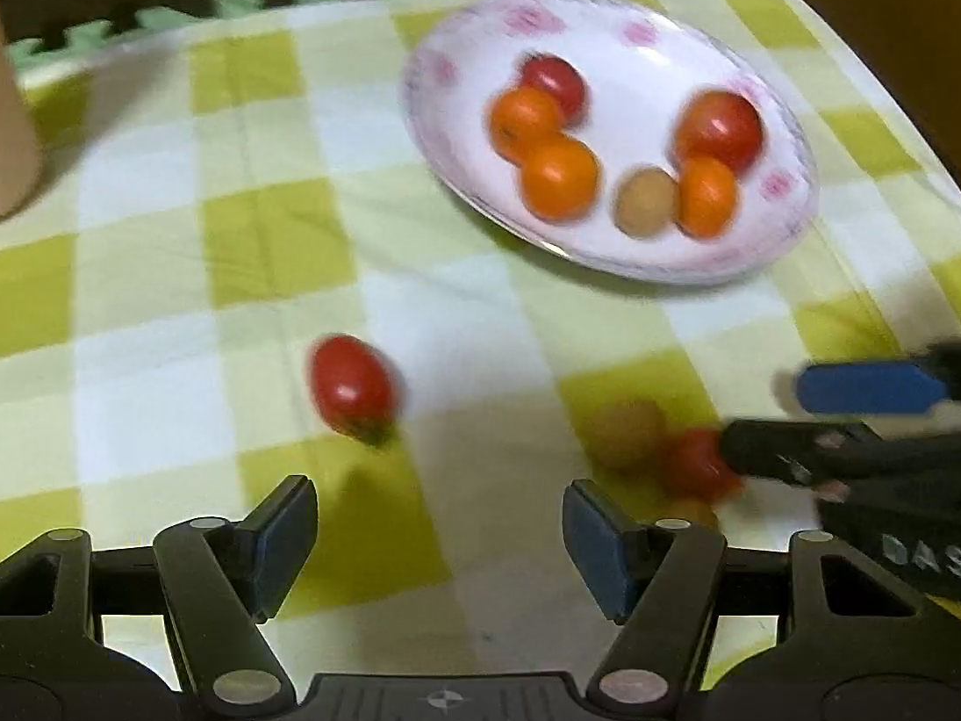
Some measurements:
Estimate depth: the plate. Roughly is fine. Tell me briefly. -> Its depth is about 12 inches.
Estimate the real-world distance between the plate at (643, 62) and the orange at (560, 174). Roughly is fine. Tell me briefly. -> Around 5 inches.
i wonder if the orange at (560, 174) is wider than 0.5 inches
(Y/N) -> Y
